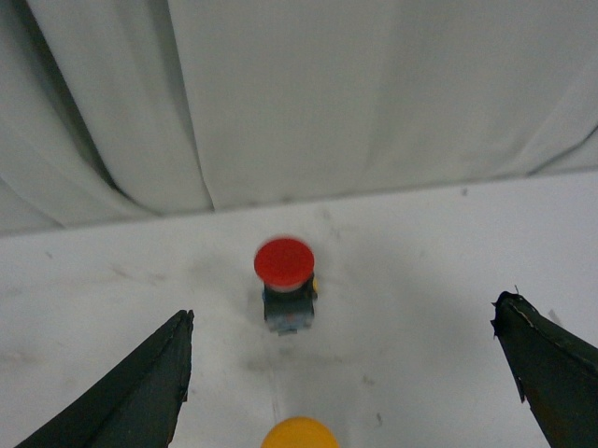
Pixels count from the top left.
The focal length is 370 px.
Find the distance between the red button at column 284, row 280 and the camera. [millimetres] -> The red button at column 284, row 280 sits about 229 mm away.
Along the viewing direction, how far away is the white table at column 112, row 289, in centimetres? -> Somewhere near 31.1 cm.
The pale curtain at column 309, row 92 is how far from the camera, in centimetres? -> Maybe 24.9 cm.
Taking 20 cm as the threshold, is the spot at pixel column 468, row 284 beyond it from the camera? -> yes
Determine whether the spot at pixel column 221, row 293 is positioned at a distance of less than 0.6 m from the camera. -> yes
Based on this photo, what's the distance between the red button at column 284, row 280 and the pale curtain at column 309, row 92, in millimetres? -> It comes to 126 mm.
